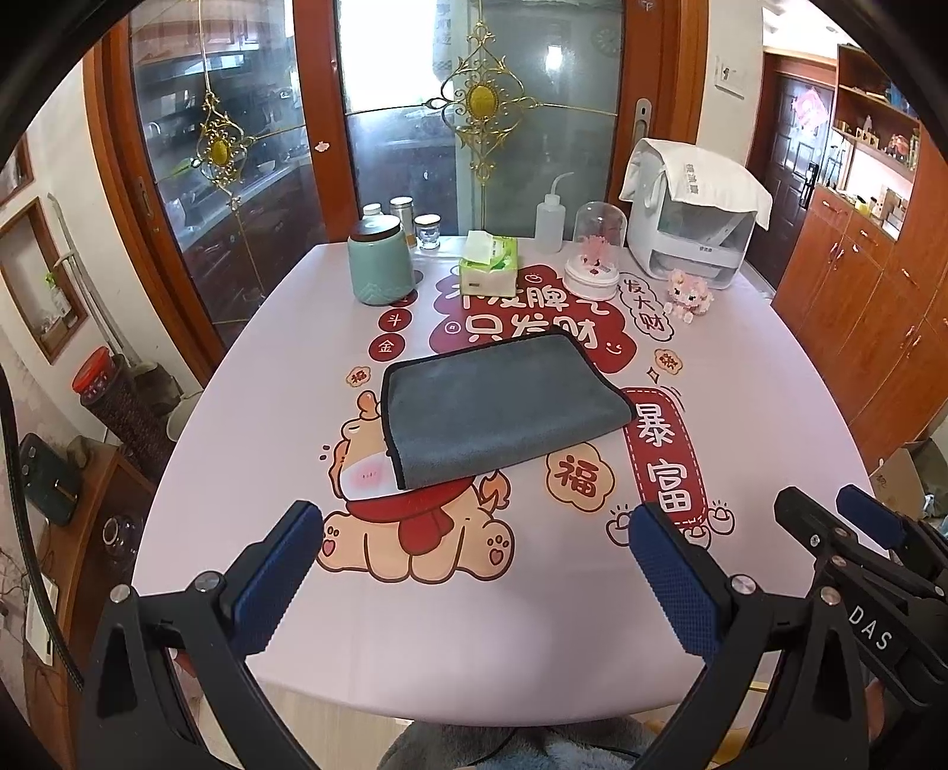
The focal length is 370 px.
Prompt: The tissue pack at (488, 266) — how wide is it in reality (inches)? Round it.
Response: 4 inches.

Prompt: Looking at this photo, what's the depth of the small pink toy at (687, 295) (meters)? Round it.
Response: 0.57 meters.

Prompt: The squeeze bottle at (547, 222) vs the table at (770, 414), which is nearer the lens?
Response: The table.

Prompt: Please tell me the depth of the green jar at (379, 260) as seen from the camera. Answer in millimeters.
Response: 553 millimeters.

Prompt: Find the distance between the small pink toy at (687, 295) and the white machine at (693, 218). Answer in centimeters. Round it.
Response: 18 centimeters.

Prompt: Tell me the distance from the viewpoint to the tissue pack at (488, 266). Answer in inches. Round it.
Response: 23 inches.

